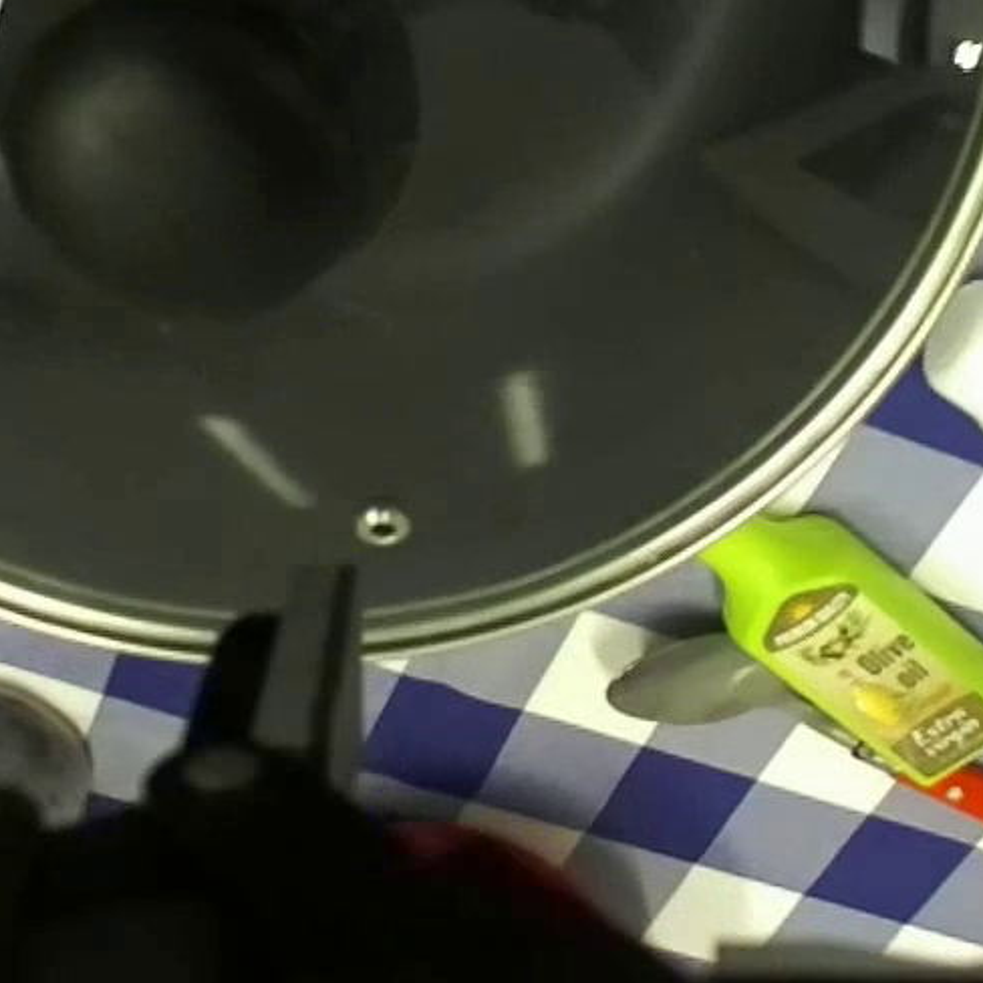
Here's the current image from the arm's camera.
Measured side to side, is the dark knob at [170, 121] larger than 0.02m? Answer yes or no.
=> Yes.
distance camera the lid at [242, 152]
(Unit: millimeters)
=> 184
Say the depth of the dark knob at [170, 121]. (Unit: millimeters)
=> 183
